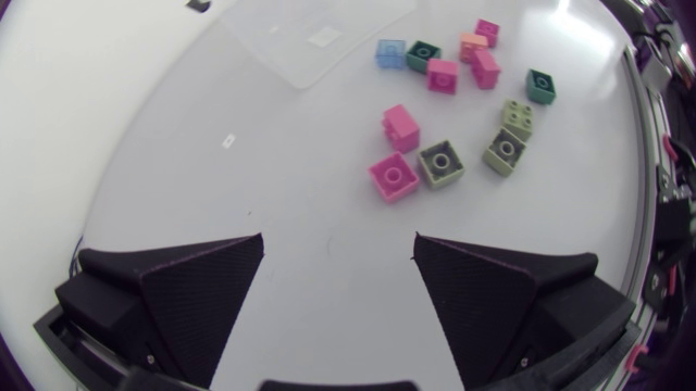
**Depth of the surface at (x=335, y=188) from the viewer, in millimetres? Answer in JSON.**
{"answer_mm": 231}

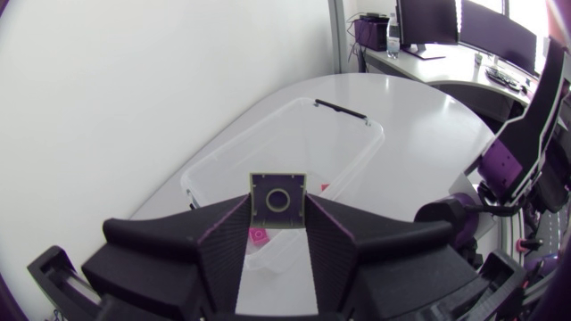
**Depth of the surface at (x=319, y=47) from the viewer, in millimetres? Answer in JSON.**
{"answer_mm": 1157}

